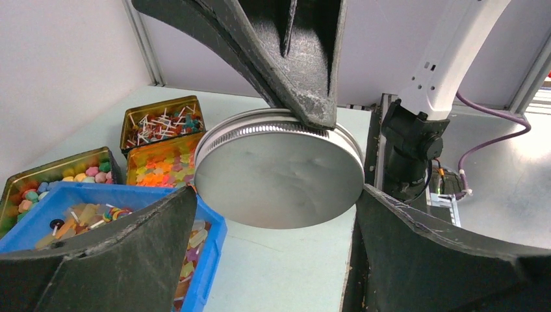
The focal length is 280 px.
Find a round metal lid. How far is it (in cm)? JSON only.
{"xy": [278, 180], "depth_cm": 12.9}
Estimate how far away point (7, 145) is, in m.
0.577
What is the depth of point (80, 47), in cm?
68.5
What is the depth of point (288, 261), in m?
0.407
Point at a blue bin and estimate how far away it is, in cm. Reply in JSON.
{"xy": [71, 193], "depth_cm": 39.8}
